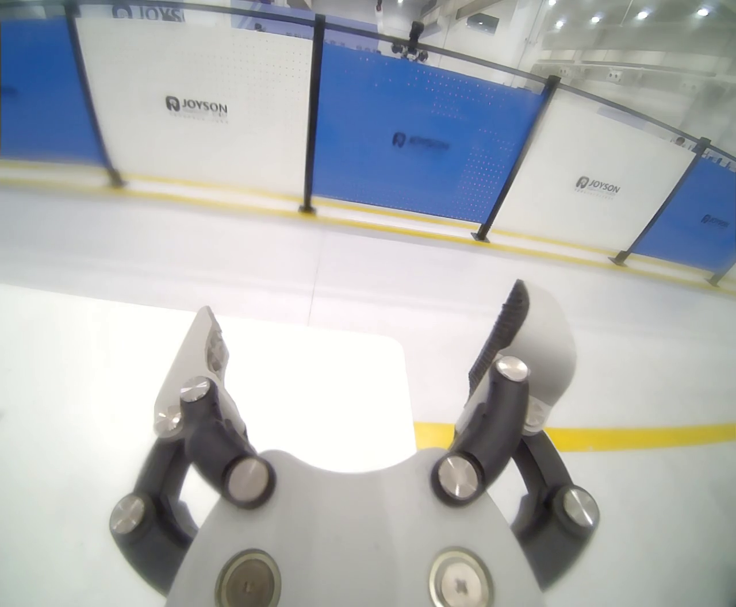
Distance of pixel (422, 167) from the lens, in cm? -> Roughly 197 cm.
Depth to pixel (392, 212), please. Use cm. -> Roughly 219 cm.
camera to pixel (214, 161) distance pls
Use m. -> Roughly 1.96 m.
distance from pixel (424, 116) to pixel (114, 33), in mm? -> Roughly 1934 mm.
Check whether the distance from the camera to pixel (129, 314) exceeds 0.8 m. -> Nope.
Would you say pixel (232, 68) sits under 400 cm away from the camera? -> Yep.
